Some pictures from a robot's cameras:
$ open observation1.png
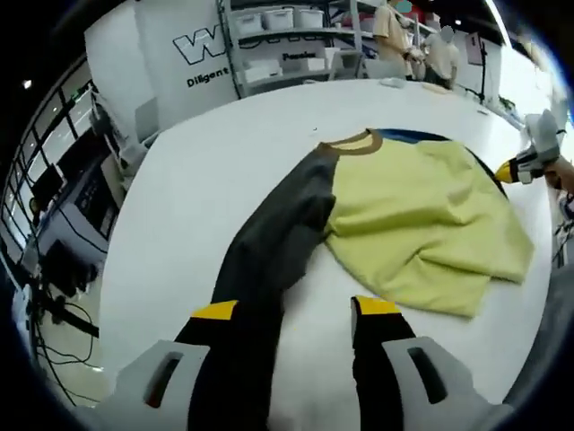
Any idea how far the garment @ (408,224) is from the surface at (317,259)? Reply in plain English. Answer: The distance from the garment @ (408,224) to the surface at (317,259) is 9.4 centimetres.
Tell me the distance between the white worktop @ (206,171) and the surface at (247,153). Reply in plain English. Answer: The distance of the white worktop @ (206,171) from the surface at (247,153) is about 7.1 centimetres.
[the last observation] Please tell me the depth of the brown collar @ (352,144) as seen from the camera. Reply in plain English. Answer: The camera sees the brown collar @ (352,144) at a depth of 24.2 centimetres.
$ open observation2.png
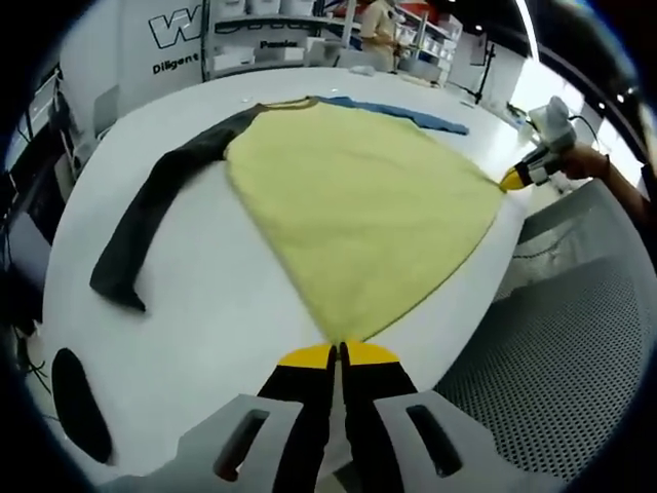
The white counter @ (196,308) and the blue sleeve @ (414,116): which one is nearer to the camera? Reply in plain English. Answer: When the white counter @ (196,308) and the blue sleeve @ (414,116) are compared by distance to the camera, the closer is the white counter.
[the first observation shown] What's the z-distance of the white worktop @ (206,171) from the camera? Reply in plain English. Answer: Relative to the camera, the white worktop @ (206,171) sits at a depth of 27.3 centimetres.
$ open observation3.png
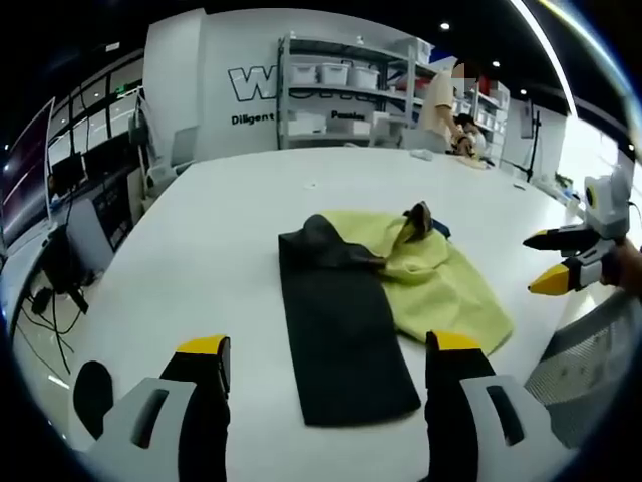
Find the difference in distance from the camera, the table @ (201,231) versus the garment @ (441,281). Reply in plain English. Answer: The table @ (201,231) sits deeper in the scene than the garment @ (441,281), by 13.6 centimetres.
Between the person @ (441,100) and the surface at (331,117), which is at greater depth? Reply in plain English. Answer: Comparing the person @ (441,100) with the surface at (331,117), the object at greater depth is the surface at (331,117).
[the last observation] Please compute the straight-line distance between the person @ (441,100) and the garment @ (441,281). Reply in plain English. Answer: Going straight from the person @ (441,100) to the garment @ (441,281) covers 160.2 centimetres.
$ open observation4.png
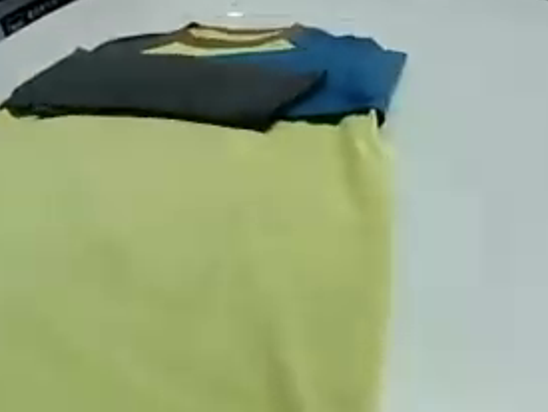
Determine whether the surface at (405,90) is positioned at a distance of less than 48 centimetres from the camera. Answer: Yes
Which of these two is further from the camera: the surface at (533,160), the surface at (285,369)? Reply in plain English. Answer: Between the surface at (285,369) and the surface at (533,160), the one that lies farther from the camera is the surface at (533,160).
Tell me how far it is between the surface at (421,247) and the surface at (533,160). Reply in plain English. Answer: The 3D distance between the surface at (421,247) and the surface at (533,160) comes to 12.7 centimetres.
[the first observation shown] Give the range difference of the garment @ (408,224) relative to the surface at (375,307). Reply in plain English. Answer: Seen from the camera, the garment @ (408,224) lies further off than the surface at (375,307) by about 6.6 centimetres.
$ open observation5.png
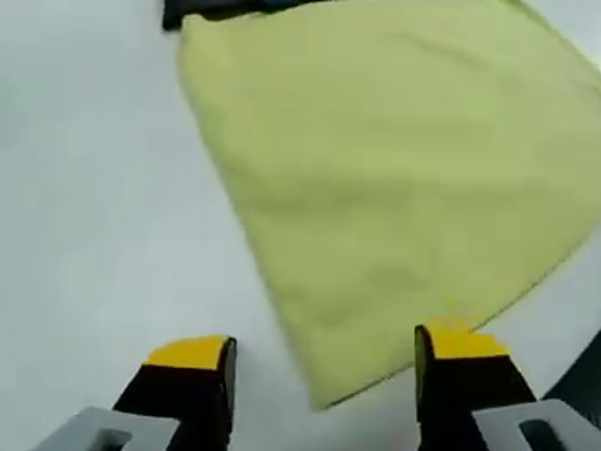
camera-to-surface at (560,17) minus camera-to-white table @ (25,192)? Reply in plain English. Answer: With the white table @ (25,192) set to zero depth, the surface at (560,17) sits at 12.6 centimetres.
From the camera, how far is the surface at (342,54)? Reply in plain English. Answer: The camera sees the surface at (342,54) at a depth of 19.8 centimetres.
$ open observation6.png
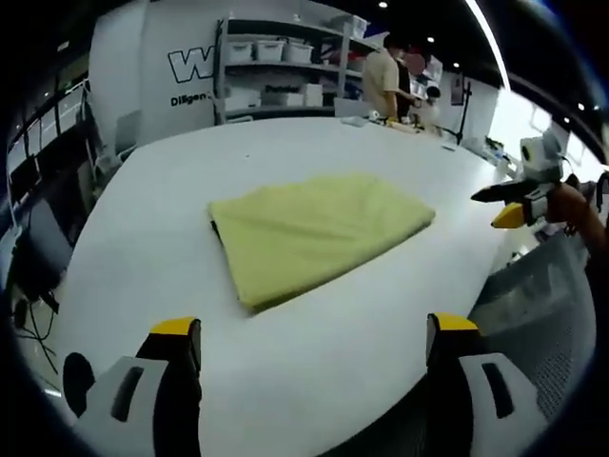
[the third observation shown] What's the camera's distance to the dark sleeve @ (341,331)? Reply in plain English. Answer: The z-distance from the camera to the dark sleeve @ (341,331) is 19.9 centimetres.
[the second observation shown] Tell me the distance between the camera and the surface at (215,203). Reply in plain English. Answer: The distance between the lens and the surface at (215,203) is 18.8 centimetres.
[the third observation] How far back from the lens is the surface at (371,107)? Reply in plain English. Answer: The distance between the camera and the surface at (371,107) comes out to 258.3 centimetres.
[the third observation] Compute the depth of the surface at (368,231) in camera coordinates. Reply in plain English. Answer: The estimated depth of the surface at (368,231) from the camera is 31.8 centimetres.
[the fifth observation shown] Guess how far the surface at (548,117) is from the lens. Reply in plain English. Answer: The depth of the surface at (548,117) is 19.5 centimetres.
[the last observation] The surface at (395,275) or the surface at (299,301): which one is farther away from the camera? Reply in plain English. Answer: Between the surface at (299,301) and the surface at (395,275), the one that lies farther from the camera is the surface at (395,275).
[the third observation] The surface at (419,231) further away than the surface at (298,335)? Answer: Yes
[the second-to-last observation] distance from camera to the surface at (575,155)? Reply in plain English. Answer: The surface at (575,155) lies at roughly 18.3 centimetres from the camera.
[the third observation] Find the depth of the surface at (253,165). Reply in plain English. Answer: From the lens, the surface at (253,165) is about 76.3 centimetres away.
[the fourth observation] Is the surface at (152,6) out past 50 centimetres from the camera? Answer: Yes
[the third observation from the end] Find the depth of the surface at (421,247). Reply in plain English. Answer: The z-distance from the camera to the surface at (421,247) is 18.2 centimetres.
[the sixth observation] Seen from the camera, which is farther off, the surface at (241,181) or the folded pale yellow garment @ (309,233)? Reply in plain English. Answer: When the surface at (241,181) and the folded pale yellow garment @ (309,233) are compared by camera distance, the farther is the surface at (241,181).
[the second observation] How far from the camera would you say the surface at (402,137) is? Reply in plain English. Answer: The camera sees the surface at (402,137) at a depth of 32.7 centimetres.
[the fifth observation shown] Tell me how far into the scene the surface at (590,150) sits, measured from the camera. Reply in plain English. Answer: The distance between the camera and the surface at (590,150) comes out to 18.7 centimetres.
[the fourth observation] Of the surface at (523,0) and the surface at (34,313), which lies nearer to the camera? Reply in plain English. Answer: Between the surface at (34,313) and the surface at (523,0), the nearer to the camera turns out to be the surface at (34,313).
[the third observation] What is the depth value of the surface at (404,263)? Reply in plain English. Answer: The camera sees the surface at (404,263) at a depth of 28.0 centimetres.
